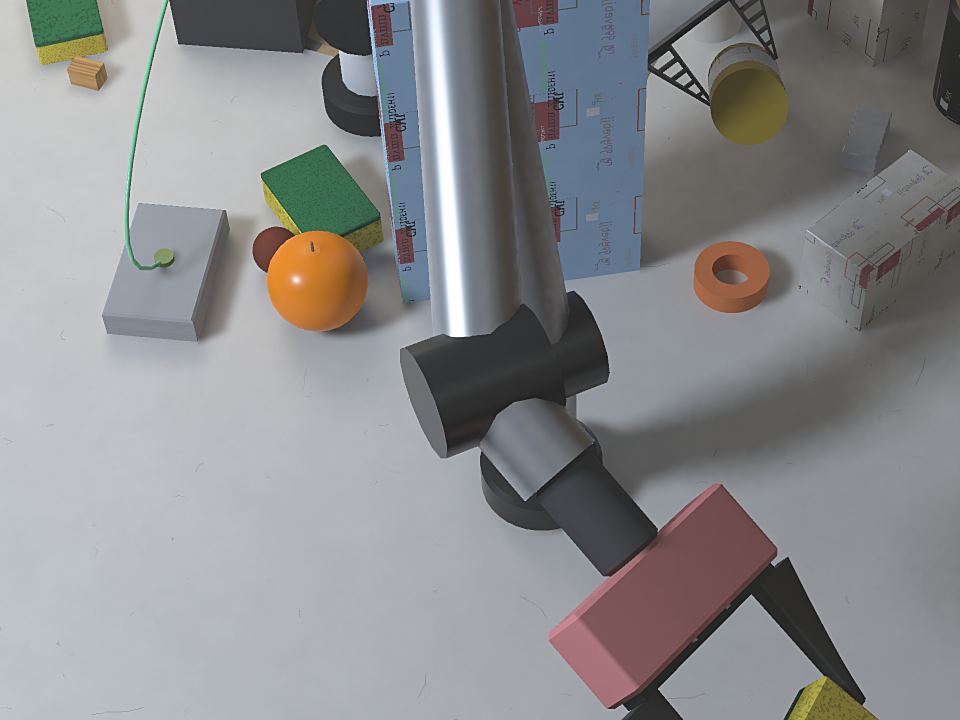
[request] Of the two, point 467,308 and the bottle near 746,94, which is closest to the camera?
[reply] point 467,308
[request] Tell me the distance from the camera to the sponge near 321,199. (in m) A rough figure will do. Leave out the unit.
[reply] 1.7
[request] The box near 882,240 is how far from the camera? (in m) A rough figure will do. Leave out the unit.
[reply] 1.6
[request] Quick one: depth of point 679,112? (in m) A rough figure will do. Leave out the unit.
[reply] 1.8
